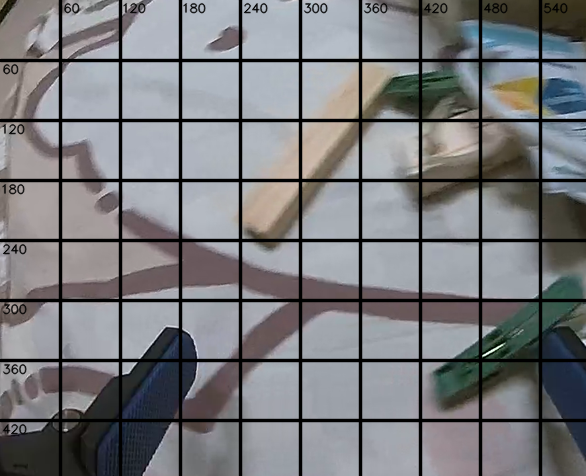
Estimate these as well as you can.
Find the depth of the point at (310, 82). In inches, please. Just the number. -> 7.8
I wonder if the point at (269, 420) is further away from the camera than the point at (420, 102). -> nope
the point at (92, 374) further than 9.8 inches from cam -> nope
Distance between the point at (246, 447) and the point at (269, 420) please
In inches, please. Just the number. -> 0.5
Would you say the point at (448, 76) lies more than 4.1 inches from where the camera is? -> yep
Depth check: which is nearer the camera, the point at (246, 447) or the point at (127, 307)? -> point at (246, 447)
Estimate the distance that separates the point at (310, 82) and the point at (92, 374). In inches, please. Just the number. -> 6.7
